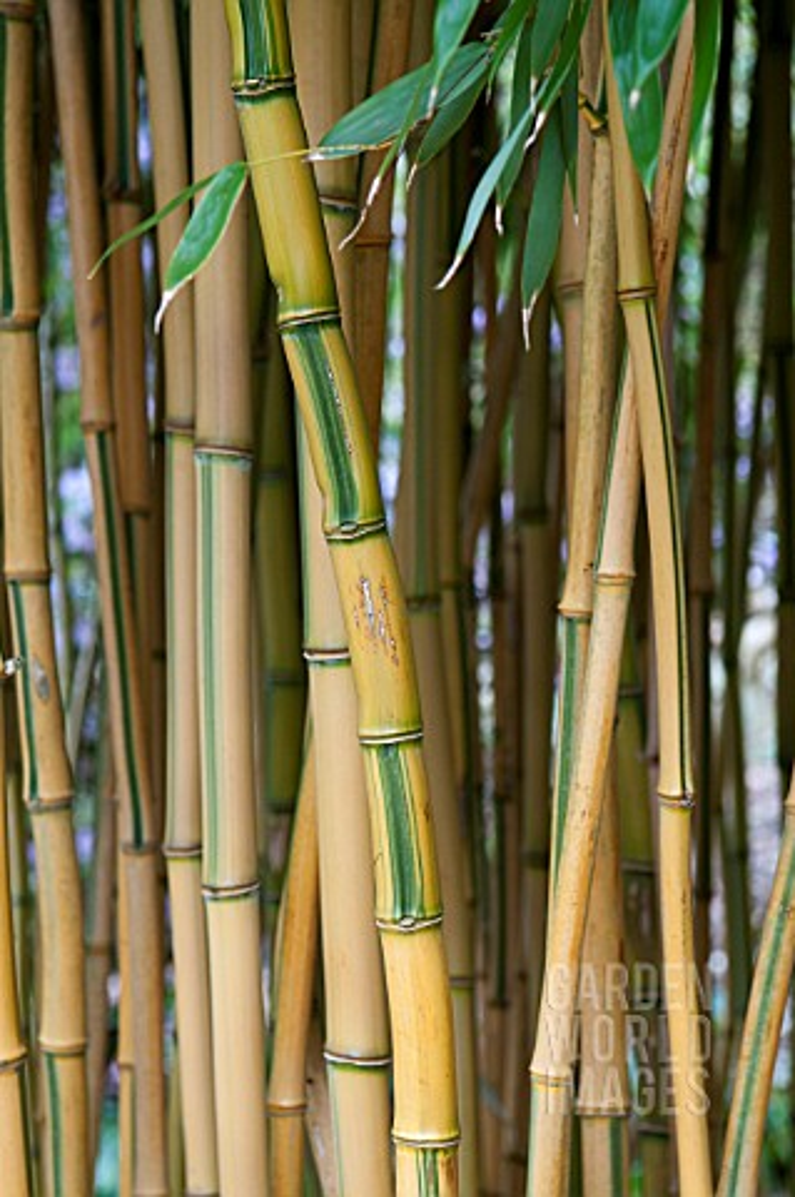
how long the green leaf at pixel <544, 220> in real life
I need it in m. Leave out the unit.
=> 0.12
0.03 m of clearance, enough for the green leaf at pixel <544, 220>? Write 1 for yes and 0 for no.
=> 1
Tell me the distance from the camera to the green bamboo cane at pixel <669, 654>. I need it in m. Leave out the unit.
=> 1.21
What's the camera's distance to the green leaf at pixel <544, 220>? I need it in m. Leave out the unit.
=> 1.21
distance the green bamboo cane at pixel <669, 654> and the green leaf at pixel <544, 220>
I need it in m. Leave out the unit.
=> 0.24
